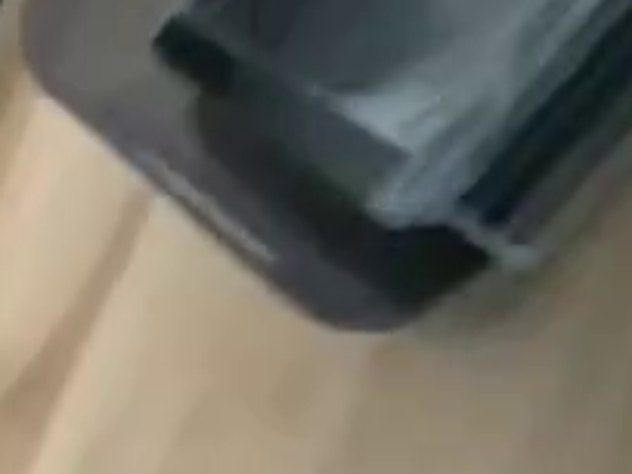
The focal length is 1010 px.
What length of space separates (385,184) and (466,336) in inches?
3.31

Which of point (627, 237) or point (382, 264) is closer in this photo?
point (382, 264)

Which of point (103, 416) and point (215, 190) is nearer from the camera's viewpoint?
point (215, 190)

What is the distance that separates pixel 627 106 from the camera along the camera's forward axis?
0.776 feet

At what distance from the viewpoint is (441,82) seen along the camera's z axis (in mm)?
225

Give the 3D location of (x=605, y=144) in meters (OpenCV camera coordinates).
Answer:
(0.059, -0.018, 0.237)

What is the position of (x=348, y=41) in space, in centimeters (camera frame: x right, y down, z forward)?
(0.6, -4.5, 24.8)

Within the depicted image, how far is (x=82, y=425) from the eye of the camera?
0.318 m

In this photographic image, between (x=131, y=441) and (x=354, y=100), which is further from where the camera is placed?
(x=131, y=441)

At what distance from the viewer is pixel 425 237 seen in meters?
0.228

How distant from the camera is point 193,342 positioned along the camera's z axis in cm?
31.3

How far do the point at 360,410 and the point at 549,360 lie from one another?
0.051 m

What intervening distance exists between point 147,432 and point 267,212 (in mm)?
111

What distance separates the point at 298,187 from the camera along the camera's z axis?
0.757 ft

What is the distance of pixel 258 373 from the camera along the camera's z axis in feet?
0.997

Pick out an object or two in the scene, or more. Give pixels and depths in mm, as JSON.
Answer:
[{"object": "grey bin", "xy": [534, 51], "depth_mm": 218}]

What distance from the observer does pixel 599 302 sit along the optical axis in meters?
0.280

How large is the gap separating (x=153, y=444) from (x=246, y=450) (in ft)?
0.103
